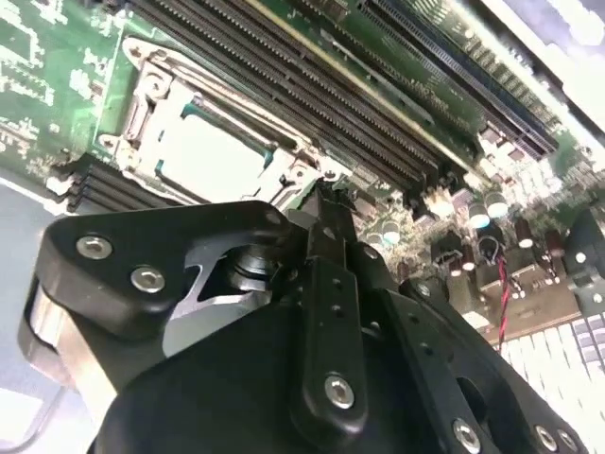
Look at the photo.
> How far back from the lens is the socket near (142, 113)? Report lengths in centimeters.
About 16 cm.
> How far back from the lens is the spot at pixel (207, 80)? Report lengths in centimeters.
About 15 cm.
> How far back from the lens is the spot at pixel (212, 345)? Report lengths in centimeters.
About 7 cm.
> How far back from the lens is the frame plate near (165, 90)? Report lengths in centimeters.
About 15 cm.
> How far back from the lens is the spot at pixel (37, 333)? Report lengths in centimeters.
About 7 cm.
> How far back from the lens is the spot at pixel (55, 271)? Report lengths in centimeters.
About 7 cm.
